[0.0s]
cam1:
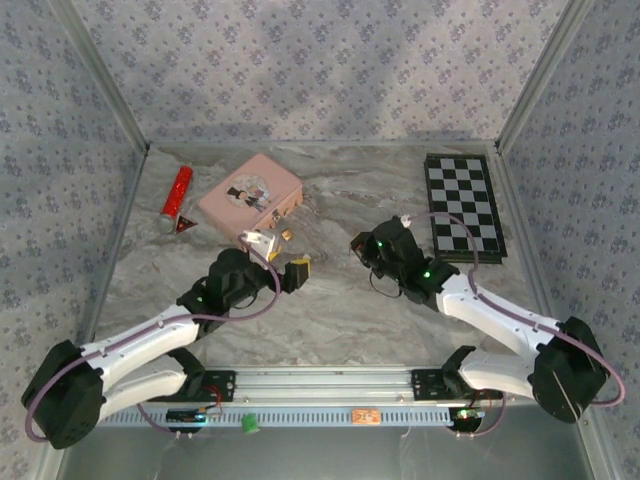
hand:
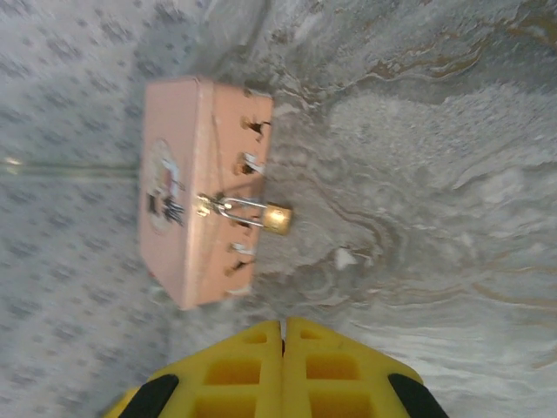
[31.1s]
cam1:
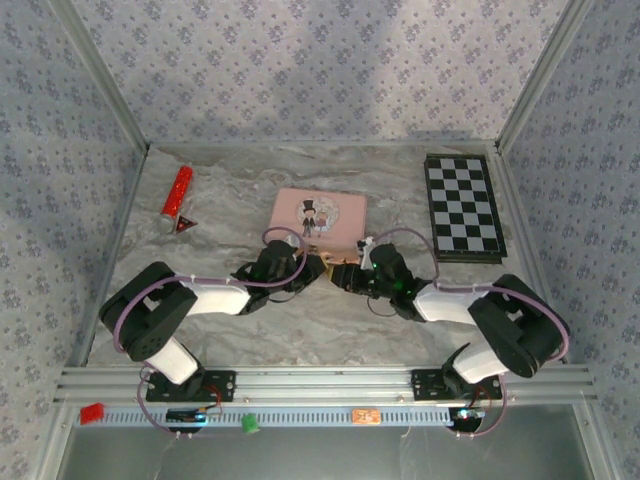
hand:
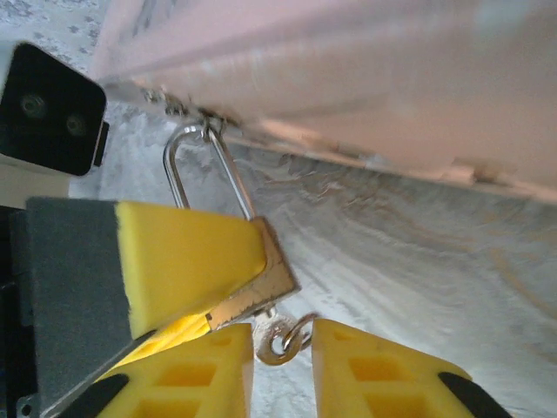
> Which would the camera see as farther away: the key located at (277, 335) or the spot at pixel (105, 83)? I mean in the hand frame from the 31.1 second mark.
The spot at pixel (105, 83)
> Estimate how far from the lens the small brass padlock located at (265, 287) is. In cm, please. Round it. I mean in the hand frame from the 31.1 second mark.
Roughly 10 cm
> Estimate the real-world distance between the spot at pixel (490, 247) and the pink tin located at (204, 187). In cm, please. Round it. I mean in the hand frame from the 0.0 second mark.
Roughly 25 cm
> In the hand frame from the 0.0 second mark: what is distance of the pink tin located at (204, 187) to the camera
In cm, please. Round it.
Roughly 34 cm
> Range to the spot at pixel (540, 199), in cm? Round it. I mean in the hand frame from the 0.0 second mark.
Roughly 18 cm
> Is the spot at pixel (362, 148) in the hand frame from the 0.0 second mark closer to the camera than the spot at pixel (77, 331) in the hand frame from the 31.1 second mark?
No
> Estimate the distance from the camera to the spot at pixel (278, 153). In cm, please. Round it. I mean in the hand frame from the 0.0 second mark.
Roughly 36 cm
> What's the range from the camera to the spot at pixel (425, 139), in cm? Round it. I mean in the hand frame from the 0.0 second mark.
Roughly 23 cm
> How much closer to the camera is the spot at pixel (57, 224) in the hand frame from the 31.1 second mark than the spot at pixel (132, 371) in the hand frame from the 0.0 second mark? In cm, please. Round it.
57 cm
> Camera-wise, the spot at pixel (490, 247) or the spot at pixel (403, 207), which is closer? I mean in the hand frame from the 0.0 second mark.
The spot at pixel (490, 247)
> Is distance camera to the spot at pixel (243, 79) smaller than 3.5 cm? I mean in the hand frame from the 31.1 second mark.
No
